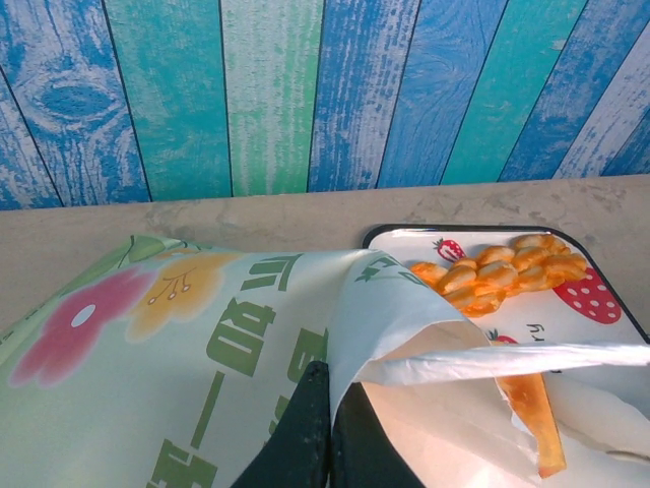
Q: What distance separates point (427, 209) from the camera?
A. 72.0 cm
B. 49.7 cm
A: B.
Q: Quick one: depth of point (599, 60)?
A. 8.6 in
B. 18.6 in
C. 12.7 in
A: B.
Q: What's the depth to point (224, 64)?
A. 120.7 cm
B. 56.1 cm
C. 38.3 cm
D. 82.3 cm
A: C.
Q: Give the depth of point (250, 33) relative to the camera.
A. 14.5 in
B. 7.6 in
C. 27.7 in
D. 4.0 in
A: A.
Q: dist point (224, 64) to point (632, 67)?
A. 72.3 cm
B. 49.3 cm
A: B.
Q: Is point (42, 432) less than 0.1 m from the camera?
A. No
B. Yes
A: A.
